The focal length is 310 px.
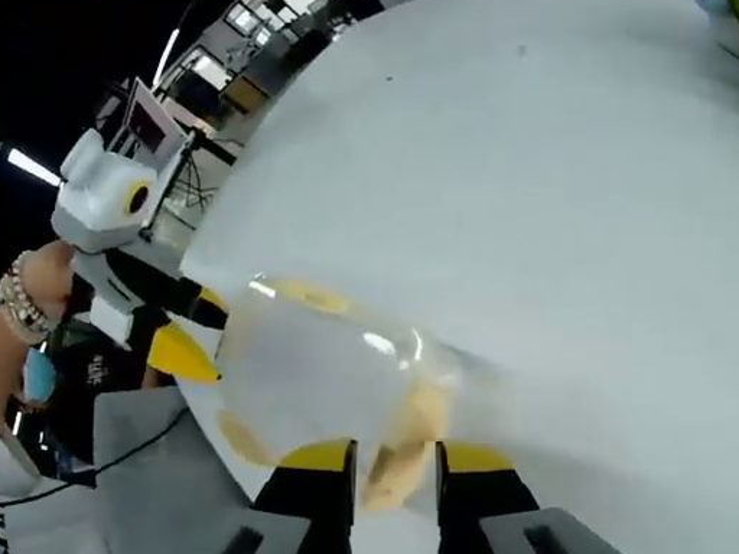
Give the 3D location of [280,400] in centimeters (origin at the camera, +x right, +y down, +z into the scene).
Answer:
(-8.6, 11.4, 26.3)

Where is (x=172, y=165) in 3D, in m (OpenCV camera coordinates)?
(-0.518, -0.306, 0.645)

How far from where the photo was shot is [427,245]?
0.779 feet

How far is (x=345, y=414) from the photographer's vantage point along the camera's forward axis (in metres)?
0.215

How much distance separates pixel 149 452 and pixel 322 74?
2.840 ft

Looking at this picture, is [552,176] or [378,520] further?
[552,176]

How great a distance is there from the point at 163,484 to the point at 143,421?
12.9 centimetres

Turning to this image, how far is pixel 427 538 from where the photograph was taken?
0.140m

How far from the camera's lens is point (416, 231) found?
250 mm

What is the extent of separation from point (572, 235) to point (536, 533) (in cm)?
18.2

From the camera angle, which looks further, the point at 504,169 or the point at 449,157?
the point at 449,157

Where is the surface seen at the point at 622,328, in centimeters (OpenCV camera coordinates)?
(14.5, 2.5, 12.9)

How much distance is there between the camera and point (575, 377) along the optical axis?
137 millimetres

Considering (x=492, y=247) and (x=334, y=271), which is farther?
(x=334, y=271)

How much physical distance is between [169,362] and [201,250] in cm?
51.8

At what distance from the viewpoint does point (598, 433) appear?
0.377 ft

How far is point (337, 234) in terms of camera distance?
31.2cm

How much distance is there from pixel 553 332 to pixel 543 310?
0.015m

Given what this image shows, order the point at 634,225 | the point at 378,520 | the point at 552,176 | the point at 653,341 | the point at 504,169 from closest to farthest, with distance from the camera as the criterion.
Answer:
the point at 653,341, the point at 634,225, the point at 378,520, the point at 552,176, the point at 504,169

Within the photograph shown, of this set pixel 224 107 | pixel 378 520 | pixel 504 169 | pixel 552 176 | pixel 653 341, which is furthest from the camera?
pixel 224 107

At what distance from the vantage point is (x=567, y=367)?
14.2 centimetres

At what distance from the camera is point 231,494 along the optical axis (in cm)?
27.8

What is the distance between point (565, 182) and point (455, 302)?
12.5 cm
